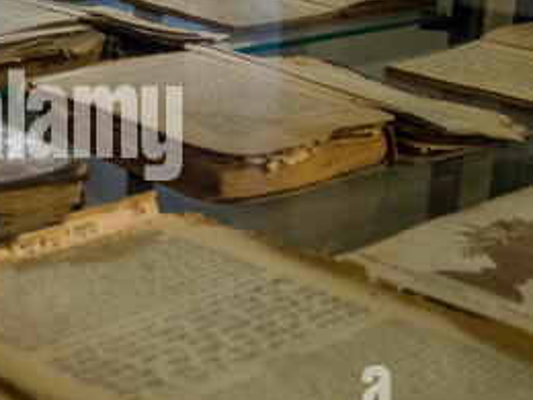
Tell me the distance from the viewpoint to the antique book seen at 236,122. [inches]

about 42.7 in

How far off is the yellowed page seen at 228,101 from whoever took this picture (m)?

about 1.117 m

